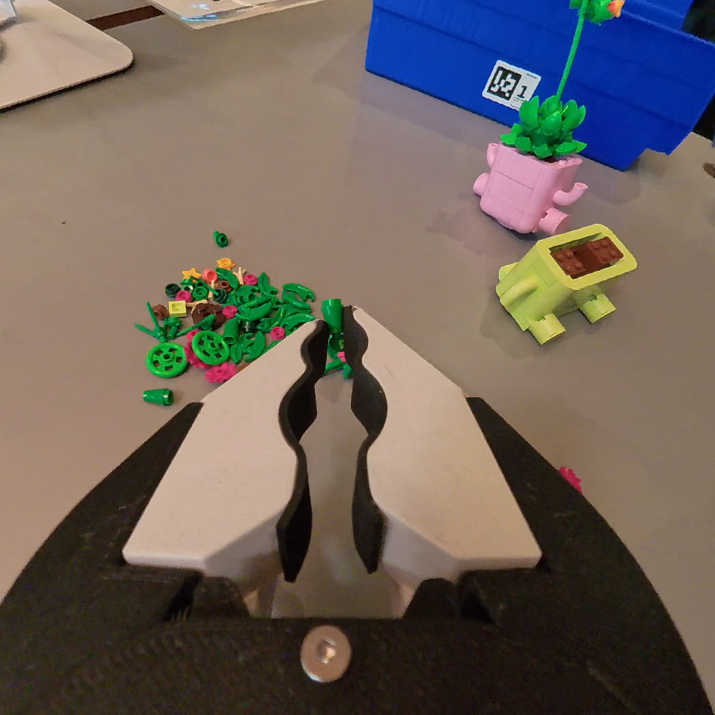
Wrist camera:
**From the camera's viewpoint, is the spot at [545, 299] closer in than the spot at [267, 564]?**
No

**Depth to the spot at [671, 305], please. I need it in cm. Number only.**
31.7

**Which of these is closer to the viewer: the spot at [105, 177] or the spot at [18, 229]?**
spot at [18, 229]

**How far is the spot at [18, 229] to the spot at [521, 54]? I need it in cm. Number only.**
39.6

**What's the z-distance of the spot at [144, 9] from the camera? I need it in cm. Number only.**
39.0

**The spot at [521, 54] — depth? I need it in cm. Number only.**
36.9

